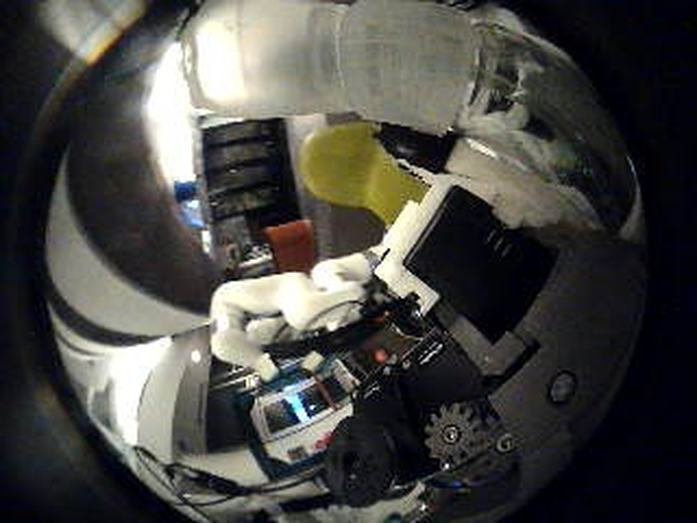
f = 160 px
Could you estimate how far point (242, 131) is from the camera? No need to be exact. Approx. 2.40 meters.
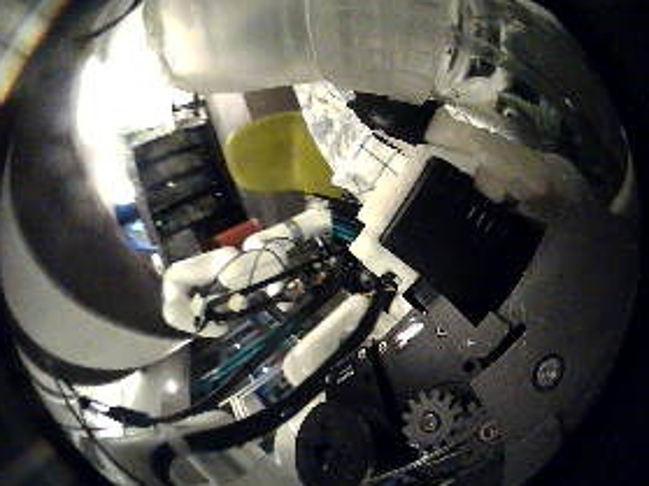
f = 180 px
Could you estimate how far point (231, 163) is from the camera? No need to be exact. Approx. 0.83 meters.
